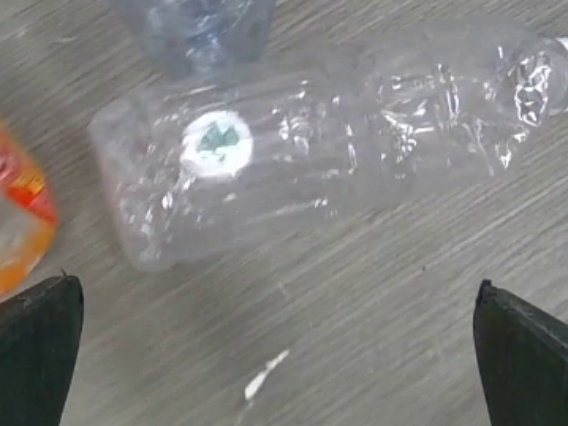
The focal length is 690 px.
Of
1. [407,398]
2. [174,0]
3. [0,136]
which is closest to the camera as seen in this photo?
[174,0]

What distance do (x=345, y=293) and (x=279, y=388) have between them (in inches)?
1.97

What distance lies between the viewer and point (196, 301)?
0.963ft

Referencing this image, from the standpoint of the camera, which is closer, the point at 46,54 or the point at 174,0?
the point at 174,0

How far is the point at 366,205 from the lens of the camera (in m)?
0.300

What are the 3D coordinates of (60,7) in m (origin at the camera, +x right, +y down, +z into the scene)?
(-0.096, -0.088, 0.295)

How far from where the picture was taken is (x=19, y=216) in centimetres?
23.7

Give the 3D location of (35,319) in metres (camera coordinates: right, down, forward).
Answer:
(-0.046, 0.020, 0.127)

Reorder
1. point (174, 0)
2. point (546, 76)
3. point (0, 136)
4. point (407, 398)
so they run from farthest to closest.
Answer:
point (407, 398), point (546, 76), point (0, 136), point (174, 0)

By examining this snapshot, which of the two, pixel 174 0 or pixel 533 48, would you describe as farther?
pixel 533 48

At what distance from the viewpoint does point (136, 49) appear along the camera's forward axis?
29.6 cm

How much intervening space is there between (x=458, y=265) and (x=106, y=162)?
0.157 m

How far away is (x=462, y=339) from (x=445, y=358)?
1.1 cm

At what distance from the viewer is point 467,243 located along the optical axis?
0.994 ft

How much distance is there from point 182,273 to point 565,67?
18.0 centimetres

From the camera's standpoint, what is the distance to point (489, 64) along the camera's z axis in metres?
0.296

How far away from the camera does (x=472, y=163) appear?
0.982ft

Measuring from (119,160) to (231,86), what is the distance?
0.178 feet

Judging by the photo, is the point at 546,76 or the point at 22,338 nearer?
the point at 22,338

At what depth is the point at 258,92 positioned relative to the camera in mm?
287

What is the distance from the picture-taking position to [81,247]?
291 mm

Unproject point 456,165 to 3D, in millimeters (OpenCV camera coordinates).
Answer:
(75, -21, 300)

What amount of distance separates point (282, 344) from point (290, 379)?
15 millimetres
